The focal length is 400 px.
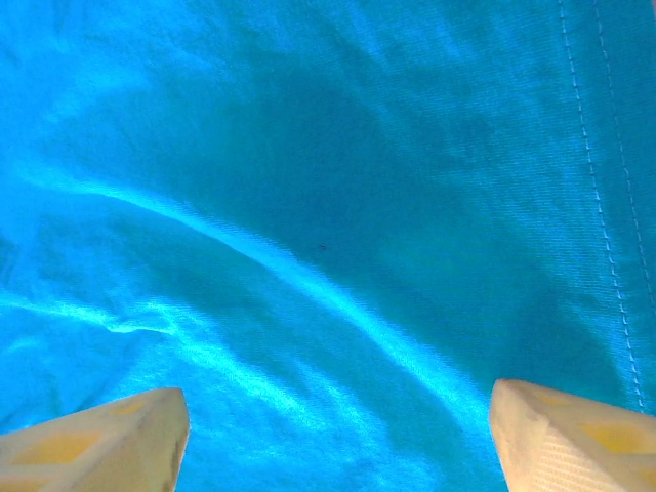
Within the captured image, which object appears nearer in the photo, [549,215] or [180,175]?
[549,215]

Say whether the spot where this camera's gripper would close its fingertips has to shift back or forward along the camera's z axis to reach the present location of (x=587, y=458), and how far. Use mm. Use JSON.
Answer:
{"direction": "back", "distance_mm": 34}

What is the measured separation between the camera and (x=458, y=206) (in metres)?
0.100

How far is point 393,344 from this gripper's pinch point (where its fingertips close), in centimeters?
2.7

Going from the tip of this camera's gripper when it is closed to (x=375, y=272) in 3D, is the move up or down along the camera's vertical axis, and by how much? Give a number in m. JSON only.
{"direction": "up", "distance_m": 0.029}

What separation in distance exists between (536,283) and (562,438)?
0.133 ft

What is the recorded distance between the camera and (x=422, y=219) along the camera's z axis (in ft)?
0.339

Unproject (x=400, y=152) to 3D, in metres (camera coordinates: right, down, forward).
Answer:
(0.018, -0.024, 0.102)

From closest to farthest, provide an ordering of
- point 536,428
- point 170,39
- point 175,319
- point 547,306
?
point 536,428
point 547,306
point 170,39
point 175,319

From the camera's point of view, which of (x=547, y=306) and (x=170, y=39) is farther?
(x=170, y=39)

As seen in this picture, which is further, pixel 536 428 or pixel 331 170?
pixel 331 170

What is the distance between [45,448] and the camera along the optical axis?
70mm

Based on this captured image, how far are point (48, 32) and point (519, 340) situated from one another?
0.180 m

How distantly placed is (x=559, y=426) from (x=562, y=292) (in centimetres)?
3.8

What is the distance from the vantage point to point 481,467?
4.39 inches

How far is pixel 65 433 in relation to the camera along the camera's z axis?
7.2 centimetres

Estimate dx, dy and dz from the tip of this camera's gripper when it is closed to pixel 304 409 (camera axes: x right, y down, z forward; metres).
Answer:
(-0.010, 0.017, 0.037)

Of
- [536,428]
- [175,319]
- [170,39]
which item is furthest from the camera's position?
[175,319]

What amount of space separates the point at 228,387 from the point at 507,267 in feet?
0.331

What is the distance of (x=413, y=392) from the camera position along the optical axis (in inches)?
4.50

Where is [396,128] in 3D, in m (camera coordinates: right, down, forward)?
(0.017, -0.030, 0.101)

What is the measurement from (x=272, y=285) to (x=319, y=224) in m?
0.026

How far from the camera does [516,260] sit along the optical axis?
97 mm

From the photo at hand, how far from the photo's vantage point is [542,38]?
8.6 cm

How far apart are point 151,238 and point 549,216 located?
0.124m

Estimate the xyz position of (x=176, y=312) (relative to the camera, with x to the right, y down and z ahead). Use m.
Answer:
(-0.054, 0.023, 0.138)

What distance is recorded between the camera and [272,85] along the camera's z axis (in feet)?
0.363
